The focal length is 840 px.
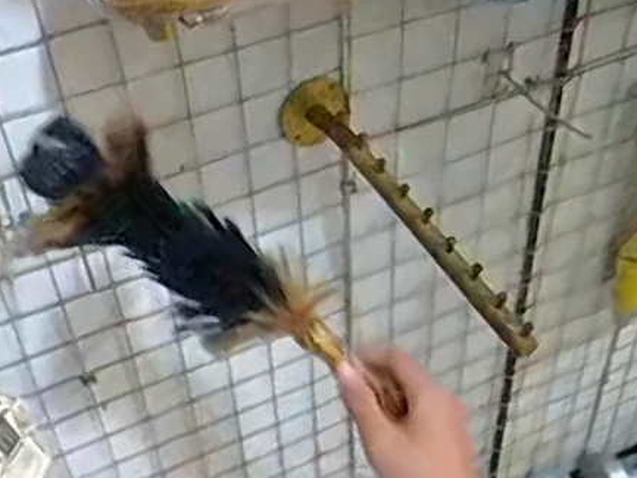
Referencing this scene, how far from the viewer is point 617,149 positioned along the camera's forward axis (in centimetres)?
102.4

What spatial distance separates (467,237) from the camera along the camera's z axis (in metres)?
0.98

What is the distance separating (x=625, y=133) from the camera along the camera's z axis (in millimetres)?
1017

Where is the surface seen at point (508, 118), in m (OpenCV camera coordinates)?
(0.195, -0.125, 0.878)

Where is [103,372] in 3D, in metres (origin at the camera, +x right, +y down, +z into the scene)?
(-0.222, 0.138, 0.852)

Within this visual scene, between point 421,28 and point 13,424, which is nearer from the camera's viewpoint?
point 13,424

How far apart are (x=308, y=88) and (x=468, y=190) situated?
0.843ft

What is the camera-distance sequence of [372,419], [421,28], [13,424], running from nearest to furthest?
[13,424] < [372,419] < [421,28]

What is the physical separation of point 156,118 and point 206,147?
0.06 metres

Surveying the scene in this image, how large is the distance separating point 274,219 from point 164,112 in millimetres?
179

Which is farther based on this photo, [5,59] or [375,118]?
[375,118]

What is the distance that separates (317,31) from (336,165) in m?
0.16

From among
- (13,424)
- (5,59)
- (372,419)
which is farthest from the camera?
(5,59)

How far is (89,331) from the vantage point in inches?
31.91

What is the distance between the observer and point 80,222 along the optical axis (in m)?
0.45

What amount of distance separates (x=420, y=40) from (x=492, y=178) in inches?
9.12

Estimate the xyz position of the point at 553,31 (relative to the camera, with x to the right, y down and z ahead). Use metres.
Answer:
(0.231, -0.205, 0.841)

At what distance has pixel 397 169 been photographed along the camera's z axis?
870 mm

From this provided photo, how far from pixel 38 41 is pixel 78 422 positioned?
0.43 meters

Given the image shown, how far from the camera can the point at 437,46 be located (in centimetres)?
78.2

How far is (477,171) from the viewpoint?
0.92m

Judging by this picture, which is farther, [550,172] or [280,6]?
[550,172]

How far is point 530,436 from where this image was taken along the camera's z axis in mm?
1341
